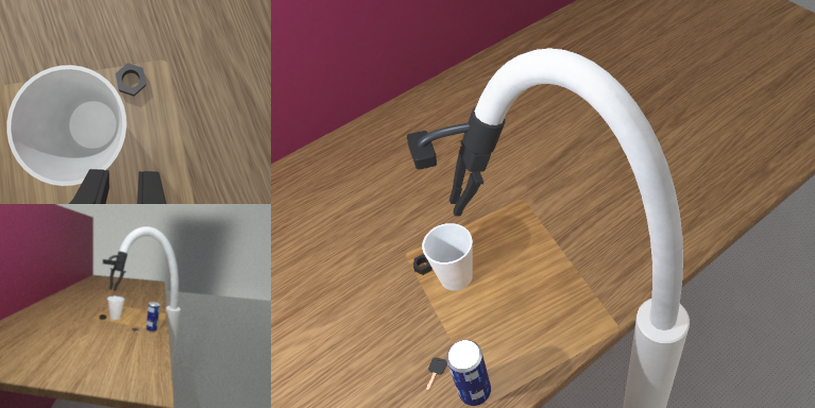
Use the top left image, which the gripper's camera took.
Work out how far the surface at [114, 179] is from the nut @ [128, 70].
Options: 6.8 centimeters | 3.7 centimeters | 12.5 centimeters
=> 12.5 centimeters
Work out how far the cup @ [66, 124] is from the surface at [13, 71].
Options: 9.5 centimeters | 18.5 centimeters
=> 9.5 centimeters
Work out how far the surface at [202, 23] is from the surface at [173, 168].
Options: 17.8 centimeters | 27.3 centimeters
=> 17.8 centimeters
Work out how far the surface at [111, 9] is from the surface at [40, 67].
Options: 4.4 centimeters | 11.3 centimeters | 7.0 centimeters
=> 11.3 centimeters
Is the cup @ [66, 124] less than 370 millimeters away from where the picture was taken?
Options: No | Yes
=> Yes
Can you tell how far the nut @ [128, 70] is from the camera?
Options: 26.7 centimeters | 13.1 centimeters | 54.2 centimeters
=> 26.7 centimeters
